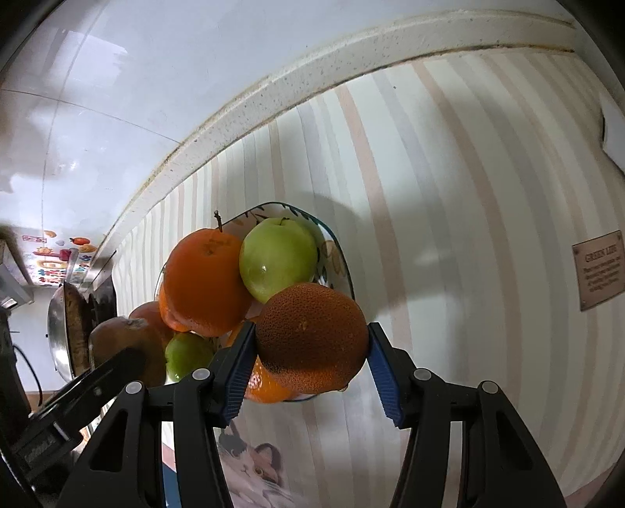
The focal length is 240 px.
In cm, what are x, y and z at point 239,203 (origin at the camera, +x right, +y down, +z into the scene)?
(-7.5, -6.6, 24.1)

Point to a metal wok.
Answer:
(65,328)

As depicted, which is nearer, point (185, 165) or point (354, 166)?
point (354, 166)

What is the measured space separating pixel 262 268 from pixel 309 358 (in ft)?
0.224

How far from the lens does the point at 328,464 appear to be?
0.168 m

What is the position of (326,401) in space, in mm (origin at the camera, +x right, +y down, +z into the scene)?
(13, 111, 176)

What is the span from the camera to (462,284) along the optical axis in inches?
5.37

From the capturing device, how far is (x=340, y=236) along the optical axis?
0.600 ft

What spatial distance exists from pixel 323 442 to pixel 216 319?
143 millimetres

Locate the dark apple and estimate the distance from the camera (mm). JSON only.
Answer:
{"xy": [124, 333], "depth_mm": 113}

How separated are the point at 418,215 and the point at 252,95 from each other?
0.642 feet

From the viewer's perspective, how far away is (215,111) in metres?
0.216

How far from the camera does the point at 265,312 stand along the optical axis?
10.8 cm

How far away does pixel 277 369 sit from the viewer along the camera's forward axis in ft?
0.320

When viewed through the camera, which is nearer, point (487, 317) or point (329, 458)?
point (487, 317)

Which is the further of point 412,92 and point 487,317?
point 412,92

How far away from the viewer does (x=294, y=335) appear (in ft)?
0.315

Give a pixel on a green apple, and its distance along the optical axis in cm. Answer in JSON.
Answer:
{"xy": [277, 257], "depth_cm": 14.0}

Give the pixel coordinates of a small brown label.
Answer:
[600,269]

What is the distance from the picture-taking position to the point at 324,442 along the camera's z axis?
17.3 cm

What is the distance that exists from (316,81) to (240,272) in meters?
0.197
